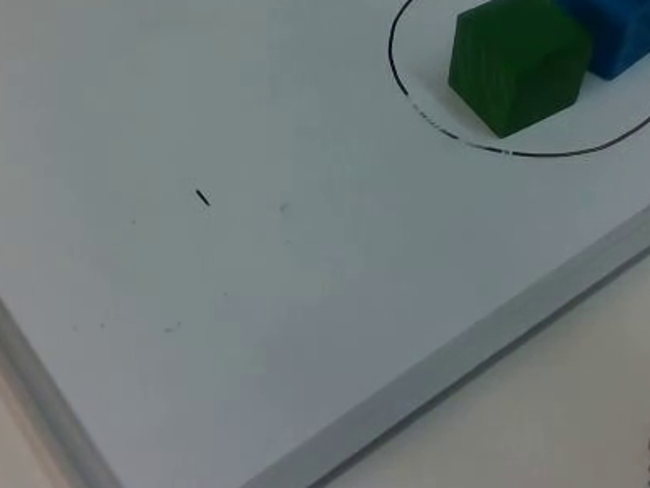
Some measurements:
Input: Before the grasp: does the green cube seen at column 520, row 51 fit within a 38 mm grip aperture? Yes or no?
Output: no
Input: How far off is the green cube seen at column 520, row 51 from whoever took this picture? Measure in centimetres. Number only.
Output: 48.7
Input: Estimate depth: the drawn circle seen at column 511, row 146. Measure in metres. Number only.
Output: 0.516
